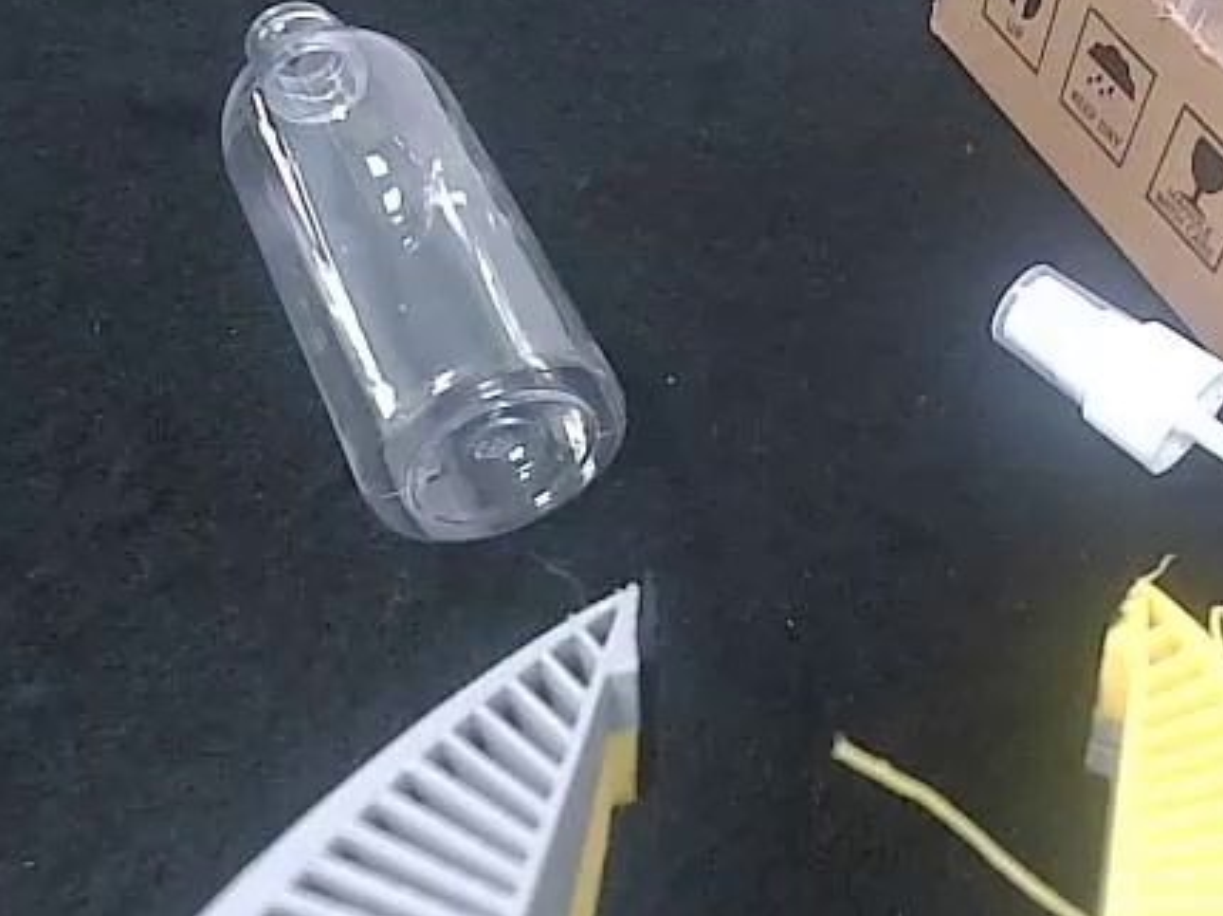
Does the bottle fit in 0.77 inches of space side to side?
=> no
